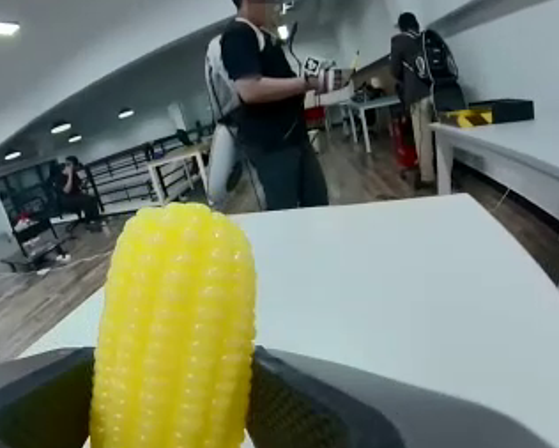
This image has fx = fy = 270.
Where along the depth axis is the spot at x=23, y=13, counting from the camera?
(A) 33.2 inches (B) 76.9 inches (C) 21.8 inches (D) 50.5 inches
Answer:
B
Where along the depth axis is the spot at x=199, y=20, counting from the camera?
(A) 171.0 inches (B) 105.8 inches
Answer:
B
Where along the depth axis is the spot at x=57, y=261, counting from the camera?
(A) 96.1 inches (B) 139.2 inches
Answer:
A
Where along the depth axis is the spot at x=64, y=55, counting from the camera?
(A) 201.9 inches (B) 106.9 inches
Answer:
B
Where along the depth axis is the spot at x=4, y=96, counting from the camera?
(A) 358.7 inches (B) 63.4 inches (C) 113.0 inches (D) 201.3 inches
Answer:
C
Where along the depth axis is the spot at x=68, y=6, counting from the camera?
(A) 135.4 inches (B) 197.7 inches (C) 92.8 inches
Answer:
C
